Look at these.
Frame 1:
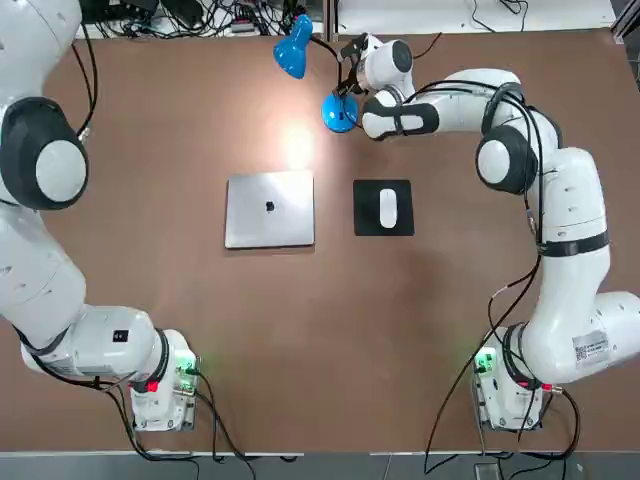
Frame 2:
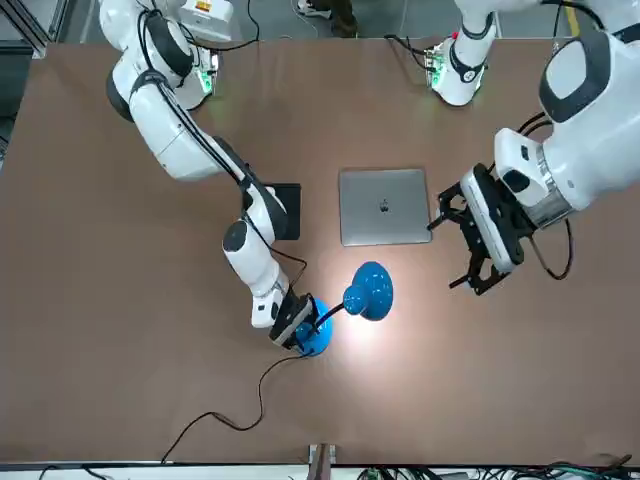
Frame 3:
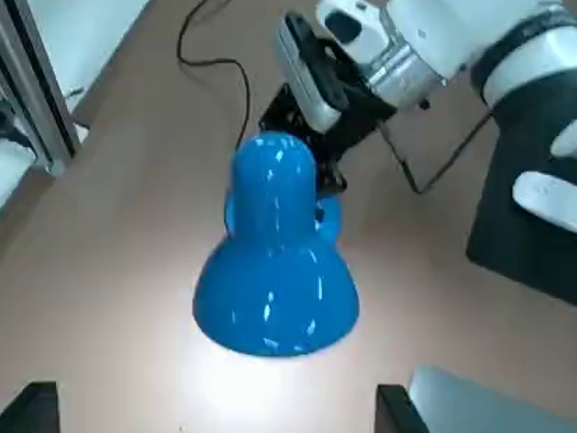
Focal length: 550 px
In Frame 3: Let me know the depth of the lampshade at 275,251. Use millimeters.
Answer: Around 327 mm.
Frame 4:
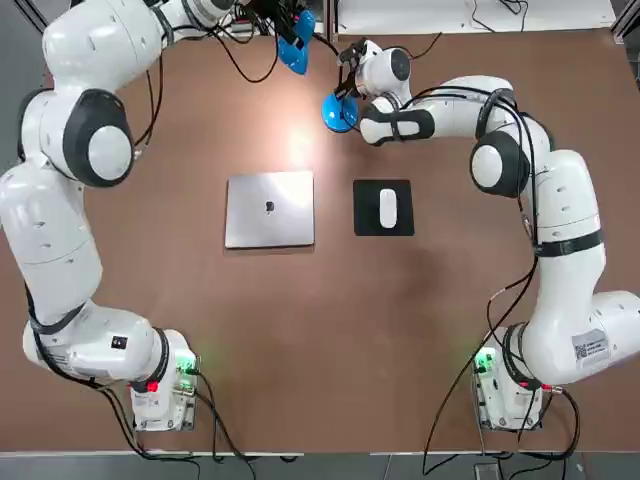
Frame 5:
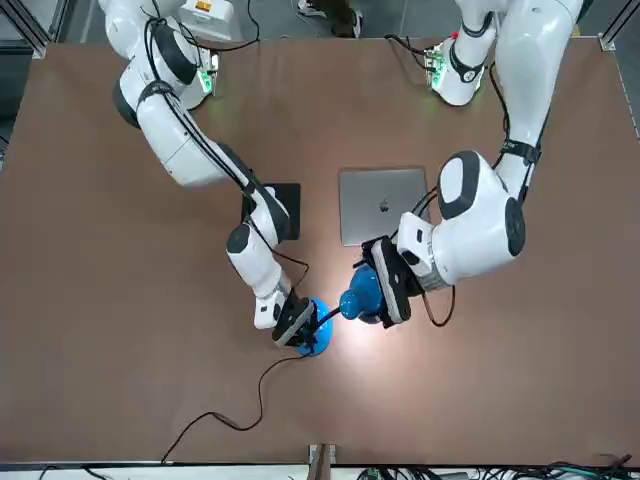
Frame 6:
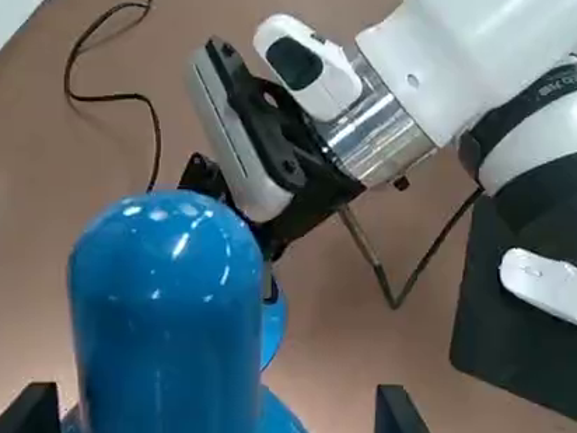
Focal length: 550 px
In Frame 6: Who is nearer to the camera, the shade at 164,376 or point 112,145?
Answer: It's the shade at 164,376.
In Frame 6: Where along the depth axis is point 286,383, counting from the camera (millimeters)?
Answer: It's 457 mm away.
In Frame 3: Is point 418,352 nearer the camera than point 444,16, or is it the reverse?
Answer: Point 444,16, by the look of it.
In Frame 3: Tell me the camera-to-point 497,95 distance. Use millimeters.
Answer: I'd say 495 mm.
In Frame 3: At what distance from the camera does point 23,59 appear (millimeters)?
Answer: Maybe 470 mm.
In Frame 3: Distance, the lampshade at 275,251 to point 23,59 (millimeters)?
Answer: roughly 315 mm
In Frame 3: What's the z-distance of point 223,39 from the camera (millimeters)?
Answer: I'd say 764 mm.
